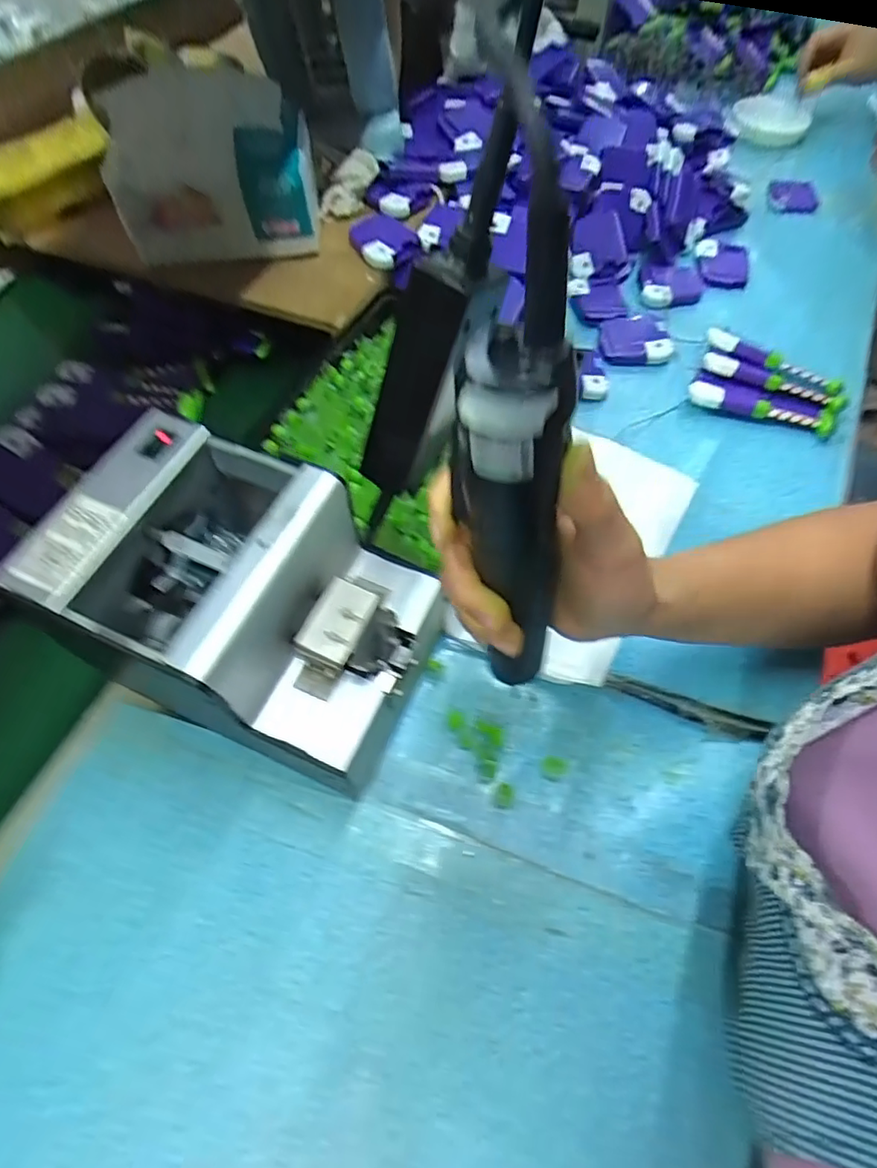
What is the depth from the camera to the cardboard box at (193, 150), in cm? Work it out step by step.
Edge pixels: (101, 169), (314, 169)
True size parallel to the image plane ≈ 18.9 cm
Size in the image = 314 - 101 = 213 px
Focal length ≈ 590 px
Distance = focal length * true size / size in the image = 590 * 18.9 / 213 = 52.4 cm
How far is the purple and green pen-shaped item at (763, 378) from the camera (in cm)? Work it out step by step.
Edge pixels: (702, 360), (844, 405)
True size parallel to the image plane ≈ 13.2 cm
Size in the image = sqrt((844 - 702)^2 + (405 - 360)^2) = 149 px
Distance = focal length * true size / size in the image = 590 * 13.2 / 149 = 52.3 cm
